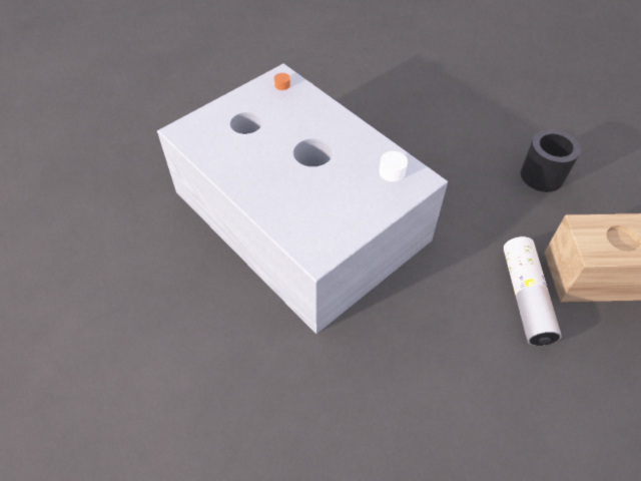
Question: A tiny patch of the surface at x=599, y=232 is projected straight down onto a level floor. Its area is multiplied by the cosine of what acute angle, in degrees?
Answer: 0

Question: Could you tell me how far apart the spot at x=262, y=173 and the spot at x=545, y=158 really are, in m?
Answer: 0.19

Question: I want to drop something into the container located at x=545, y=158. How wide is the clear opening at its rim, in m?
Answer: 0.02

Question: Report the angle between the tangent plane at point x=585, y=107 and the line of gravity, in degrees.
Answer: 90

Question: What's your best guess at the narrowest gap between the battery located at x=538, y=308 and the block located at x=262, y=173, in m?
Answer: 0.04

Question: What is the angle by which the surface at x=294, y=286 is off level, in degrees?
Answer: 90

